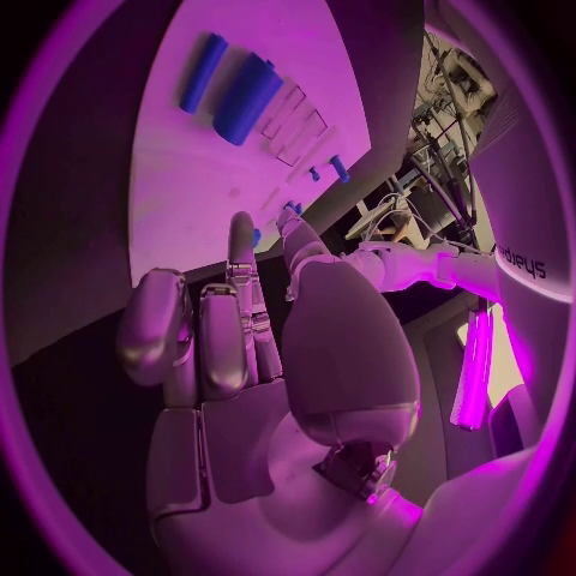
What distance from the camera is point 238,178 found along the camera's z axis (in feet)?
0.635

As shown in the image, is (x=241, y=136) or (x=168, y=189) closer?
(x=241, y=136)

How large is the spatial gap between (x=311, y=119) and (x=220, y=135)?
0.344ft

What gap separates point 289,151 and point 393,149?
0.399 metres

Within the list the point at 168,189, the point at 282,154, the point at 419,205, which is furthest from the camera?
the point at 419,205

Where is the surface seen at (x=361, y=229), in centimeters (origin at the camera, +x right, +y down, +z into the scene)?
(89.1, -52.4, 167.1)

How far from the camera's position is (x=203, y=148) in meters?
0.127

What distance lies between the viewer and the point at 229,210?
24.2 cm

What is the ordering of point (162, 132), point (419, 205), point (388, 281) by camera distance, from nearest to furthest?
point (162, 132), point (388, 281), point (419, 205)

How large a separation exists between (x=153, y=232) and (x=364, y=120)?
35.9cm

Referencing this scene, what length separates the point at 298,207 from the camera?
0.333 metres

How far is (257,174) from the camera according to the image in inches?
8.21

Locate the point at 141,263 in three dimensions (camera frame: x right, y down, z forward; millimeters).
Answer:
(-227, -30, 197)

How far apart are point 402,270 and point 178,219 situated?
1.633 feet

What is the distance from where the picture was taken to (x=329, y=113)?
0.538 ft

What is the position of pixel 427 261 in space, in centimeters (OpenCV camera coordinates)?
(42.6, -6.2, 36.2)

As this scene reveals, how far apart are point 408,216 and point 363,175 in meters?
1.445

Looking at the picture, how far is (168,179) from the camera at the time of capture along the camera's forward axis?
5.10 inches

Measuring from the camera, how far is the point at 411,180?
3.155ft

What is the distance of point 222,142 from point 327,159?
192 mm

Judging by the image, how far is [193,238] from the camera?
0.240 metres

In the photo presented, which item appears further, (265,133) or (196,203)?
(196,203)

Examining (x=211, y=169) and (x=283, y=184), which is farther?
(x=283, y=184)
